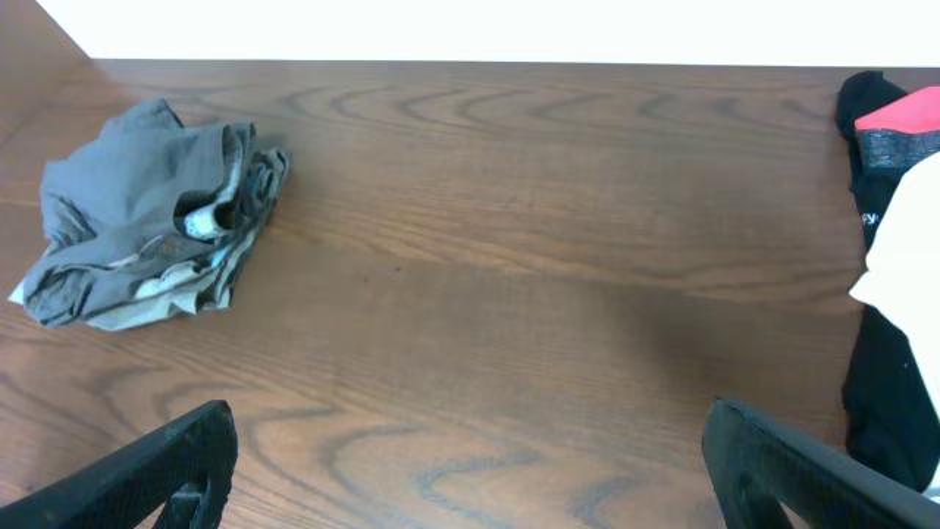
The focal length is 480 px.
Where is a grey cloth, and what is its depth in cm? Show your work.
Pixel: (144, 175)
Edge pixels: (45, 251), (254, 134)
Size in the image = √((254 - 45)² + (251 - 134)²) = 240 px
Real size ≈ 28.1 cm
Depth = focal length · real size / size in the image = 480 · 28.1 / 240 = 56.2 cm
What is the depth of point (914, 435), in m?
0.356
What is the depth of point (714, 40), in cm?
59.9
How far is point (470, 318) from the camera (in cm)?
49.9
